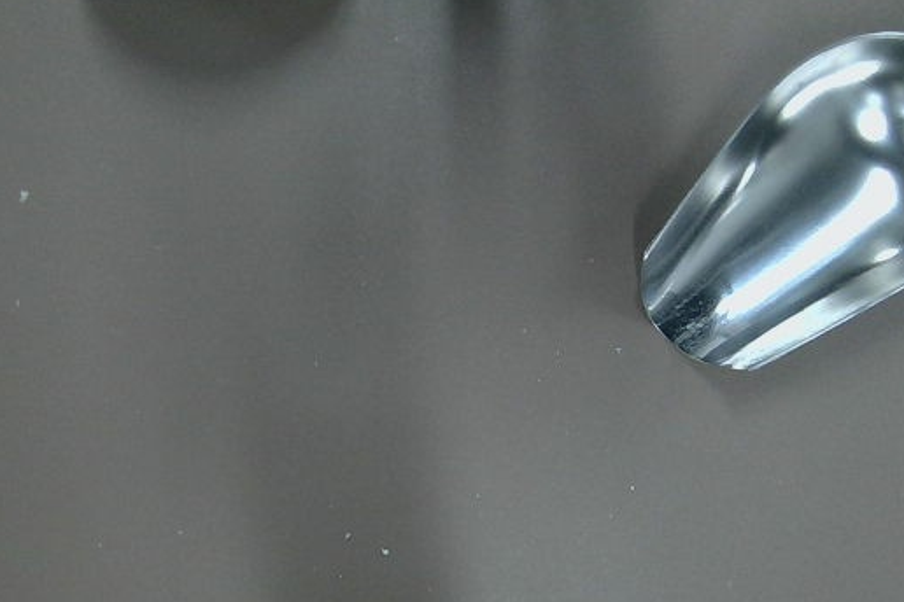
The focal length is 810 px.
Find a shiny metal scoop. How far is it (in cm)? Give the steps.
Pixel: (834, 200)
Edge pixels: (760, 106), (877, 301)
Apparent size = sqrt((877 - 760)**2 + (301 - 106)**2) = 227 px
Physical size ~ 9.4 cm
Depth = focal length * physical size / apparent size = 810 * 9.4 / 227 = 33.5 cm
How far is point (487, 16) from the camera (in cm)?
36.7
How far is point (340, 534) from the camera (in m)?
0.384
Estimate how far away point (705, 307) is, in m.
0.349
